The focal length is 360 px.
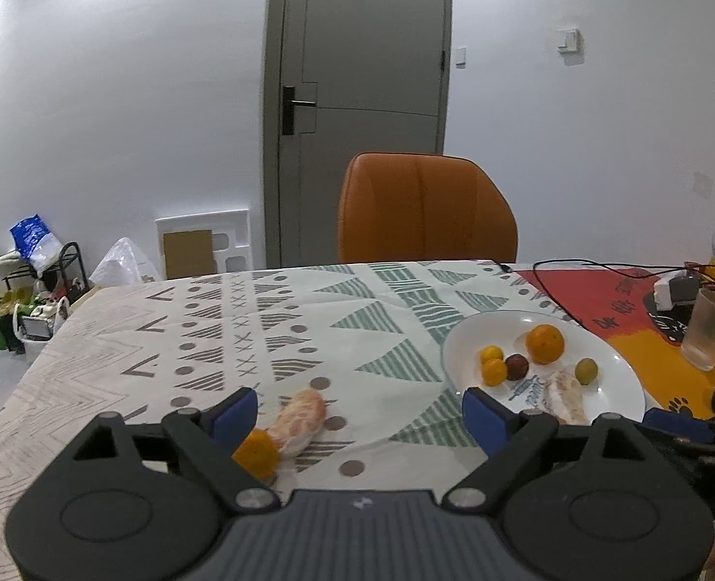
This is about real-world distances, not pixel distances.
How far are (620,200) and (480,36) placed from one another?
1.004 meters

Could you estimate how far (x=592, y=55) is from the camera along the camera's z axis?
28.86 inches

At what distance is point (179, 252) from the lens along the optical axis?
1553 millimetres

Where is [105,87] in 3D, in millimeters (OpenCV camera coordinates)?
(-1154, -947, 1161)

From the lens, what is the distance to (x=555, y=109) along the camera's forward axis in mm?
955

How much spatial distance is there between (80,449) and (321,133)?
168.2cm

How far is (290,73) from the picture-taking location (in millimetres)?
1398

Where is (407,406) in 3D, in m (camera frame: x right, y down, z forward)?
(0.042, 0.097, 0.292)

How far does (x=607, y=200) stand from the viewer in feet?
2.722

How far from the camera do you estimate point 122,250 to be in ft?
4.439

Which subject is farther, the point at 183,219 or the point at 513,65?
the point at 183,219

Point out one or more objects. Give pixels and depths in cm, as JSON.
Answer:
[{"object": "dark red plum", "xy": [516, 366], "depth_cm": 31.1}, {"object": "green fruit", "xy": [585, 371], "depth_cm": 30.4}, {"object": "small orange fruit", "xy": [256, 454], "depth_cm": 21.5}, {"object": "orange chair", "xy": [426, 208], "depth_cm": 85.0}, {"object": "patterned tablecloth", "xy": [122, 351], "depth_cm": 33.4}]

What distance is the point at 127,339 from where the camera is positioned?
1.164 feet

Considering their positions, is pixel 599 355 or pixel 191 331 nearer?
pixel 599 355

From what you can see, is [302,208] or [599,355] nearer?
[599,355]

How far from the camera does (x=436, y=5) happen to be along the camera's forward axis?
1.376 metres

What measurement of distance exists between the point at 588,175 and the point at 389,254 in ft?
2.246

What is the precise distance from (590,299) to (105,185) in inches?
73.68
